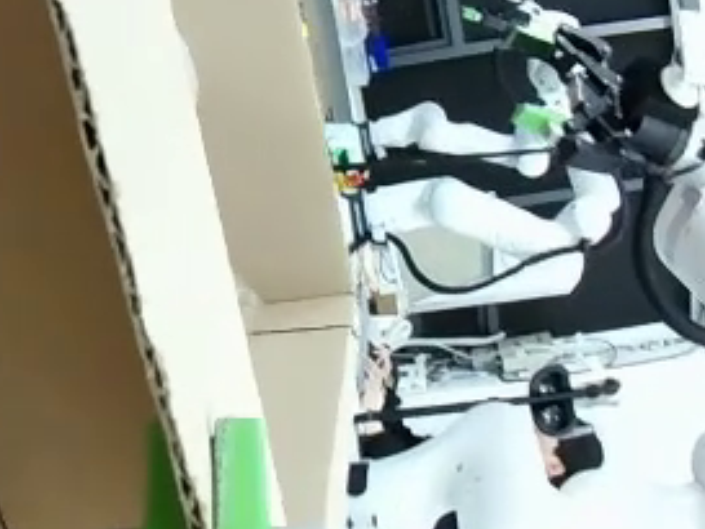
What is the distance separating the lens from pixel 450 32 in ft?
16.034

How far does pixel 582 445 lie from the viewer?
2.266 metres

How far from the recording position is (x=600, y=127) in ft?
2.657

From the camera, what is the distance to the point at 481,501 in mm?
1044

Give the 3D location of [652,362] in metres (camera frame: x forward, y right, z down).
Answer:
(5.480, 1.828, 0.591)

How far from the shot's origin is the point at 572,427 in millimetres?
2183

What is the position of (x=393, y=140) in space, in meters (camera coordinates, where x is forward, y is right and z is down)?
(3.021, 0.140, -0.398)

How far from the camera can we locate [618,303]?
5540 mm

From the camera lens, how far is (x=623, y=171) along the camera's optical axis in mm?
831

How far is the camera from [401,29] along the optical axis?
490.7 cm

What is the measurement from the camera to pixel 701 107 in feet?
2.594

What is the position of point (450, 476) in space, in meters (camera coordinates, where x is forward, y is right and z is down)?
(1.079, 0.120, 0.246)

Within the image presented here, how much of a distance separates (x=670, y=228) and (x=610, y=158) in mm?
119
